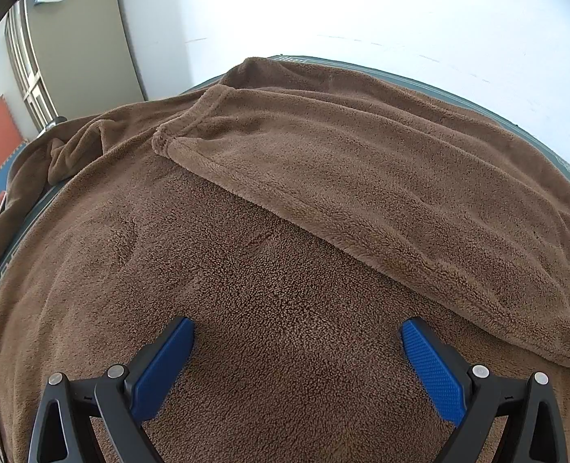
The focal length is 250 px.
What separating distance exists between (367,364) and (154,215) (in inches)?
5.94

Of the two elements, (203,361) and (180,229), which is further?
(180,229)

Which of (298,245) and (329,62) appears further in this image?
(329,62)

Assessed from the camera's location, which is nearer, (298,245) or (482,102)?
(298,245)

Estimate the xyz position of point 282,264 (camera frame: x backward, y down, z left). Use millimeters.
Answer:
(-123, 16, 1)

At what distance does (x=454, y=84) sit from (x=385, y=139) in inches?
14.90

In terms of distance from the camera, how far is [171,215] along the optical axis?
0.148 m

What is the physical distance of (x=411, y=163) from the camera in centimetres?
15.8

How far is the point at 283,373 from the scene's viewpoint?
91mm

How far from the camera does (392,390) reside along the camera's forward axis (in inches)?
3.24

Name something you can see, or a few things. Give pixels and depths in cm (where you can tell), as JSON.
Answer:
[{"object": "window", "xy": [29, 61]}, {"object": "brown fleece garment", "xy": [293, 244], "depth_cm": 12.9}, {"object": "green mat", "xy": [569, 163]}]

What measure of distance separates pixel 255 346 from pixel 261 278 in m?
0.034

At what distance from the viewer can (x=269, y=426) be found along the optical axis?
0.078 m

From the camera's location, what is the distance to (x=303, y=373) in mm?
91

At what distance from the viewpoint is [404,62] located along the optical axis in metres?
0.376

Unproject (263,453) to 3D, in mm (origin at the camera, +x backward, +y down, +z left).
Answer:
(-70, 88, 10)

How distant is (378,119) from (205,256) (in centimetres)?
17.1

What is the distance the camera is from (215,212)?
0.147m
